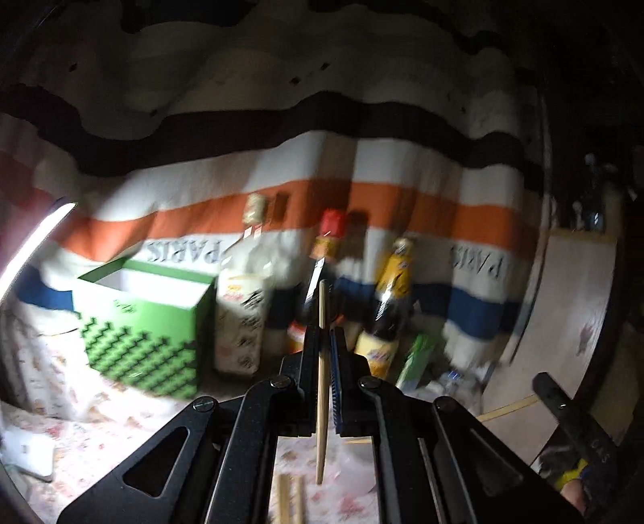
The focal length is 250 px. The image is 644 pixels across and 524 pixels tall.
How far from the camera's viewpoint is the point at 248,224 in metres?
0.28

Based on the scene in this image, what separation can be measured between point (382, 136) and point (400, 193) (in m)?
0.09

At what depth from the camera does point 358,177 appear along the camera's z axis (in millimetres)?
337

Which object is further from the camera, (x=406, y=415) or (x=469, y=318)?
(x=469, y=318)

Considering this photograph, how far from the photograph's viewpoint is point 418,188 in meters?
0.32

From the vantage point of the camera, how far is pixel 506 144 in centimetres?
27.0

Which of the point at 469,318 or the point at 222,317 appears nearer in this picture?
the point at 222,317

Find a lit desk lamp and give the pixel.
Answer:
(36,242)

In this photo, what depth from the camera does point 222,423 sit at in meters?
0.06

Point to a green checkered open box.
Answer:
(141, 323)

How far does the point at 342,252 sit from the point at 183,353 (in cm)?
22.9

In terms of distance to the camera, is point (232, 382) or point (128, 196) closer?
point (128, 196)

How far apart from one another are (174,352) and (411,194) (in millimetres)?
364

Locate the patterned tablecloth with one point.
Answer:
[101, 456]

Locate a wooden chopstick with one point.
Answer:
(321,387)

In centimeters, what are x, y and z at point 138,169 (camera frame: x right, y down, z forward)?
(-21.9, -12.0, 22.1)

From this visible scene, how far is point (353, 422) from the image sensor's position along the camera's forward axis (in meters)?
0.06

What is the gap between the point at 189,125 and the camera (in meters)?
0.23

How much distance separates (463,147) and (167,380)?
0.56m

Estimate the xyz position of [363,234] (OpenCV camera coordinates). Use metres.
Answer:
(0.060, -0.049, 0.342)

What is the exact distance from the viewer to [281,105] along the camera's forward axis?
31.0 centimetres

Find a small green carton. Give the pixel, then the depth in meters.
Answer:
(417, 359), 0.355 meters
